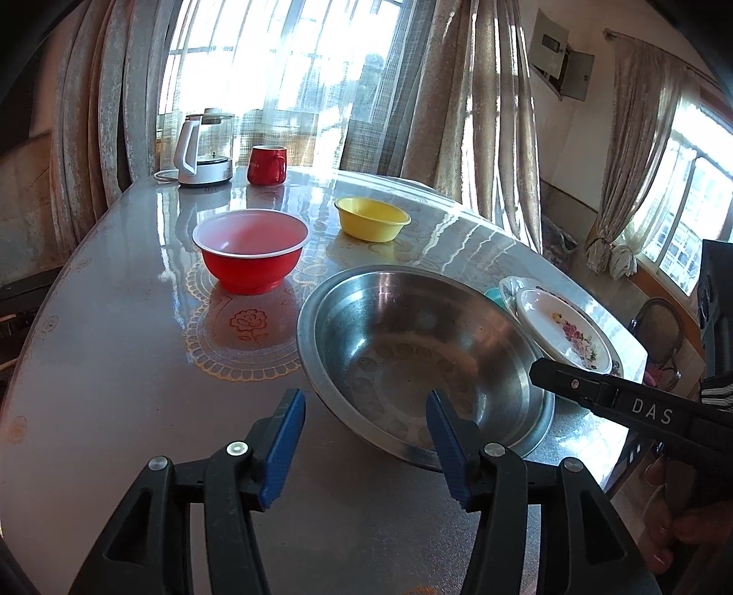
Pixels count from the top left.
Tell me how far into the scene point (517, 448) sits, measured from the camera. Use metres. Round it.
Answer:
0.12 metres
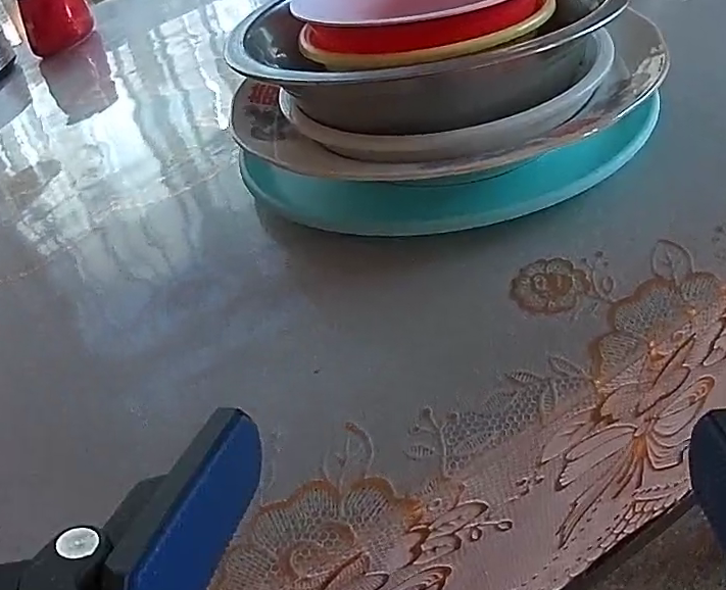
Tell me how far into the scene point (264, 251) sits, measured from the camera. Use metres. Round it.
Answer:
0.26 metres
